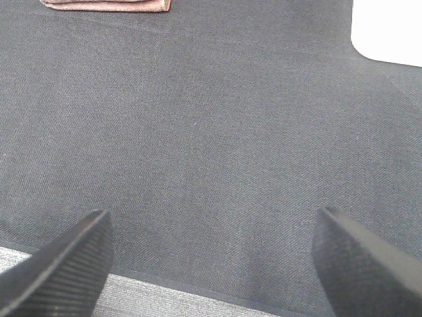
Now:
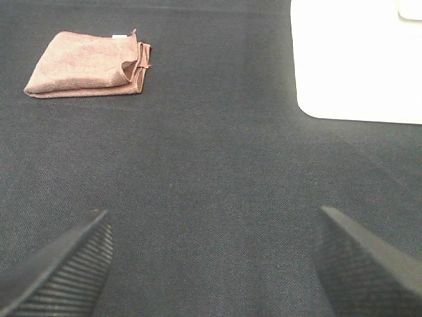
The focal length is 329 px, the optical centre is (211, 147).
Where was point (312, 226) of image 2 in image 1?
[346, 185]
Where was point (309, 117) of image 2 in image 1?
[362, 57]
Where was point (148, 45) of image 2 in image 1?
out of view
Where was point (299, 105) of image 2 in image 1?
[352, 42]
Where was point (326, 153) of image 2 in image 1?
[375, 103]
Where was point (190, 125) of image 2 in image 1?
[222, 56]
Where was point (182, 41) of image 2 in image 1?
out of view
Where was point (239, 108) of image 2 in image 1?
[279, 39]
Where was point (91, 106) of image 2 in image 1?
[112, 24]
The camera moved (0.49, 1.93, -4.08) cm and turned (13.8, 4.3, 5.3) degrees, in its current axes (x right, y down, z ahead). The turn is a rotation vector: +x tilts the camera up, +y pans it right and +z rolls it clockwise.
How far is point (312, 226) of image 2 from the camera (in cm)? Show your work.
Same point in image 1: (346, 185)
Lens distortion: small
Corrected for the turn = (346, 185) rotated by (-13.8, -4.3, -5.3) degrees = (331, 255)
Shift in y = 255 - 226 = 29 px
Pixels from centre = 255 - 147 = 108 px
Depth = (focal length * move down - pixels from centre * move ahead) / shift = (329 * 1.93 - 108 * (-4.08)) / 29 = (634.97 - (-440.64)) / 29 = 1075.61 / 29 = 37.1 cm
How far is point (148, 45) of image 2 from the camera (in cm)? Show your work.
Same point in image 1: out of view, so can't triangulate
Depth by eye ~ 55.7 cm
